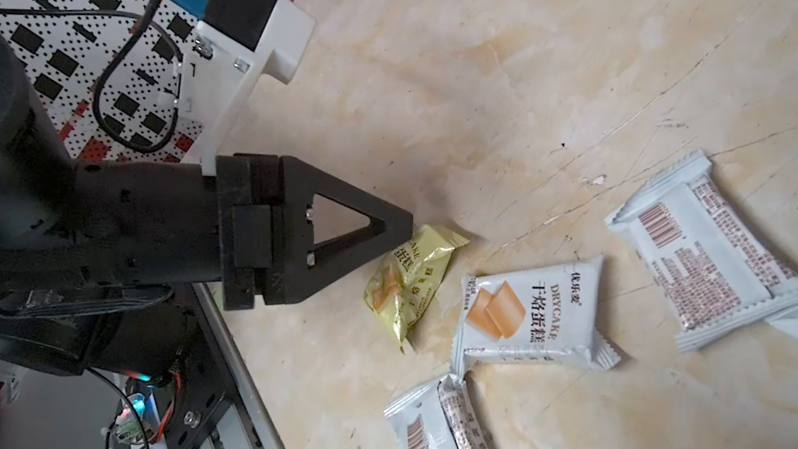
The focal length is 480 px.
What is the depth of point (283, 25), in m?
0.234
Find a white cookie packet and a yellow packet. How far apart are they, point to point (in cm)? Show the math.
White cookie packet: at (722, 280), depth: about 19.8 cm
Yellow packet: at (406, 280), depth: about 30.3 cm
Offset across the image: about 14.0 cm
Depth offset = 30.3 - 19.8 = 10.5 cm
Distance = sqrt(offset across the image^2 + depth offset^2) = sqrt(14.0^2 + 10.5^2) = 17.5 cm
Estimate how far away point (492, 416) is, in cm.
24.9
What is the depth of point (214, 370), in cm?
37.8
